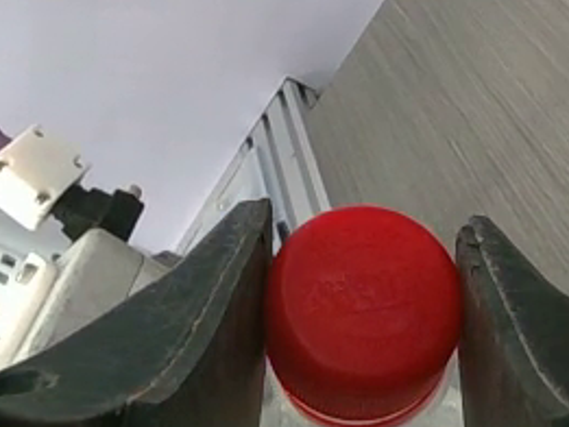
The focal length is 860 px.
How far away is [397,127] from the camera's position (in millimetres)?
596

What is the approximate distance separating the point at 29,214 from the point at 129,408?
15.5 centimetres

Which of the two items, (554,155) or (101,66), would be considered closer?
(554,155)

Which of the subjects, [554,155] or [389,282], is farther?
[554,155]

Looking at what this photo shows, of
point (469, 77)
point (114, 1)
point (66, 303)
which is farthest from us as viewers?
point (114, 1)

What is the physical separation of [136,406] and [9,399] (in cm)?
1.1

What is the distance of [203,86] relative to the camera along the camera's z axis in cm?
79.8

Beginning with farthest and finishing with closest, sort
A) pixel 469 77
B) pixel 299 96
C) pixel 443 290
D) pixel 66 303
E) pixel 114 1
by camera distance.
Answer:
pixel 299 96, pixel 114 1, pixel 469 77, pixel 66 303, pixel 443 290

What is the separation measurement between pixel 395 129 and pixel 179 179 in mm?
323

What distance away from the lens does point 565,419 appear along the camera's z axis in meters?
0.062

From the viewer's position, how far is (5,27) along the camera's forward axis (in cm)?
73.5

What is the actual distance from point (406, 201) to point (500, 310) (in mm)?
463

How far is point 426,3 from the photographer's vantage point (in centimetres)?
61.3

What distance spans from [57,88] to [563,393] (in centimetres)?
75.6

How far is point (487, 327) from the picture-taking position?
10.1 cm

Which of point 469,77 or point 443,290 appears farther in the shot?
point 469,77

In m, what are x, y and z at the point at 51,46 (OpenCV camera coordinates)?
(-0.200, -0.145, 0.752)

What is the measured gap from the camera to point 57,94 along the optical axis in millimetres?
784

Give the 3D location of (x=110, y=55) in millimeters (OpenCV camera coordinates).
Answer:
(-153, -141, 765)

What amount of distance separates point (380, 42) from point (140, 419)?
2.008 ft

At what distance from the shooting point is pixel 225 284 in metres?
0.108

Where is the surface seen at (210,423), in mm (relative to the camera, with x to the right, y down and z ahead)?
(-8, 22, 96)

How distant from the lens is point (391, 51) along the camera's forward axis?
638 mm
